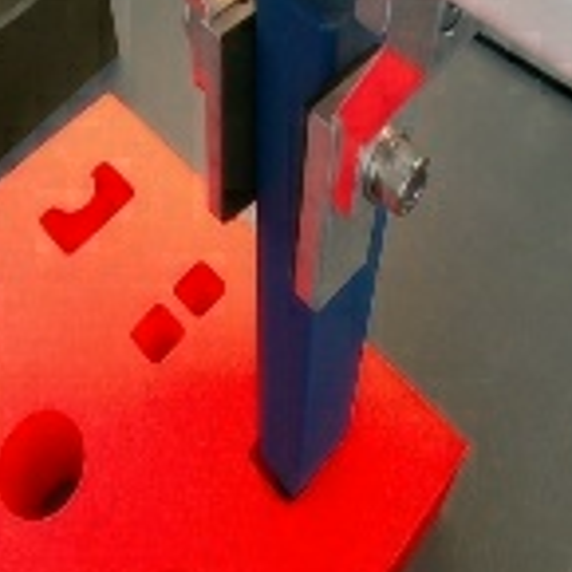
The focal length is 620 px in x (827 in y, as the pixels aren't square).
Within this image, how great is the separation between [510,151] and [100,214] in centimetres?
24.5

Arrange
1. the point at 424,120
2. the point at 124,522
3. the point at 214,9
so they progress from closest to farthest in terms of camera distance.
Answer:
the point at 214,9 → the point at 124,522 → the point at 424,120

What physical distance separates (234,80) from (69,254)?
19.5 centimetres

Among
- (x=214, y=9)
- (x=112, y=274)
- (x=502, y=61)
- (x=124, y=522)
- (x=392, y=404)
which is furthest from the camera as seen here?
(x=502, y=61)

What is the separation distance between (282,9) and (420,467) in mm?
158

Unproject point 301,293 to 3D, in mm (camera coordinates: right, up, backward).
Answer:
(3, -2, -140)

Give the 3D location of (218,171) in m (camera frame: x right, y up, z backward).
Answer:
(-0.015, 0.019, -0.140)

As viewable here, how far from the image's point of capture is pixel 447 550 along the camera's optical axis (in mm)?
273

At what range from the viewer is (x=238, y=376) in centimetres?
25.4

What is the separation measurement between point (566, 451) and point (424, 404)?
0.304ft

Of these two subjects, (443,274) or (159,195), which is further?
(443,274)

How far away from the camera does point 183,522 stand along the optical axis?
0.739 ft

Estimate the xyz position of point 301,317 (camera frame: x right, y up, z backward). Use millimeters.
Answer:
(4, -6, -165)

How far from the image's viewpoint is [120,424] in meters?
0.243

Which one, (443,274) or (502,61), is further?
(502,61)

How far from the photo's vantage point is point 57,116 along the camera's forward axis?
401mm

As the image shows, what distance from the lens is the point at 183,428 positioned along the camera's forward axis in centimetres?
24.3

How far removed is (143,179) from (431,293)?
15.8 centimetres

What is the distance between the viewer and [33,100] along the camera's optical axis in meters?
0.386

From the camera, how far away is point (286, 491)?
0.229 metres

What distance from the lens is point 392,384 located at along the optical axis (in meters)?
0.255

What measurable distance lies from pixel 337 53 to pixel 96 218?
8.25 inches
